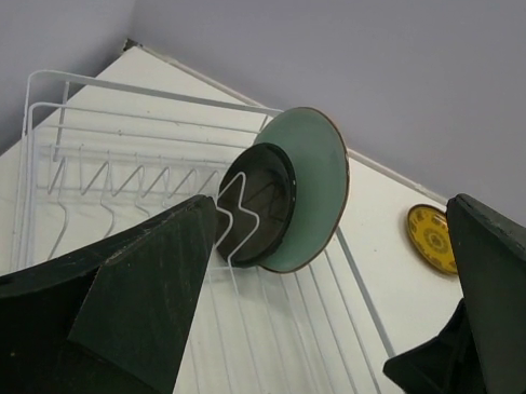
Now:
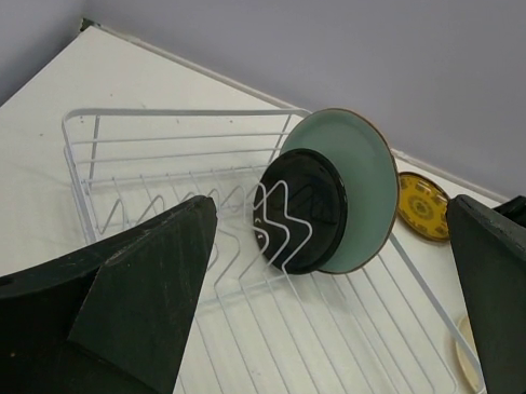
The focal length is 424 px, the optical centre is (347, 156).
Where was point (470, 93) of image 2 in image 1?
[490, 131]
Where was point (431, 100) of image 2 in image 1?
[451, 136]
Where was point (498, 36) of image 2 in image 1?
[520, 77]
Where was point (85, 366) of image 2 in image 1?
on the gripper
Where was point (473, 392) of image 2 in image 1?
out of view
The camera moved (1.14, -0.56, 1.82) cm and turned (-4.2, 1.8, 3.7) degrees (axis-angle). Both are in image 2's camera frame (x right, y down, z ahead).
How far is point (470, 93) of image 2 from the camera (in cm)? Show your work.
Same point in image 1: (490, 131)
Lens distortion: small
With the camera's turn undone = (490, 131) rotated by (4.2, -1.8, -3.7) degrees = (473, 91)
Disparity in x = 473 − 470 = 3 px, too small to triangulate
Estimated depth ≈ 78.1 cm
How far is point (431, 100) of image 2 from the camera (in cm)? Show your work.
Same point in image 1: (451, 136)
Lens distortion: small
With the camera's turn undone = (451, 136) rotated by (4.2, -1.8, -3.7) degrees = (435, 99)
Disparity in x = 435 − 431 = 4 px, too small to triangulate
Estimated depth ≈ 79.5 cm
